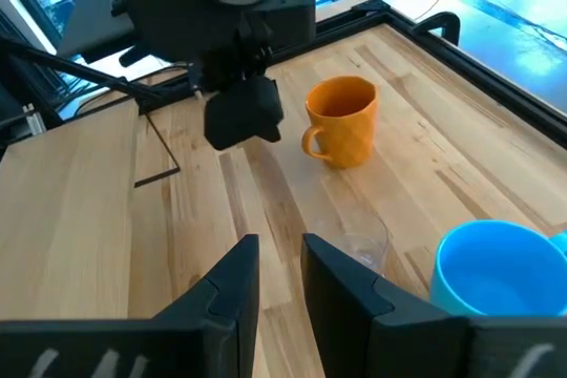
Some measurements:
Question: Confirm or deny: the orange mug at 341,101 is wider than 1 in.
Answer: Yes

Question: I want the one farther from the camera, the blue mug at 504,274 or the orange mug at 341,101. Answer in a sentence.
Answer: In terms of distance to the camera, between the blue mug at 504,274 and the orange mug at 341,101 the larger belongs to the orange mug.

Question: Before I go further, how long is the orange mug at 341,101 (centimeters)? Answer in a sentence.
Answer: The actual length of the orange mug at 341,101 is close to 11.7 cm.

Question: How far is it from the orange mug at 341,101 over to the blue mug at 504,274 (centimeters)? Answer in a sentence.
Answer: The 3D distance between the orange mug at 341,101 and the blue mug at 504,274 comes to 27.3 cm.

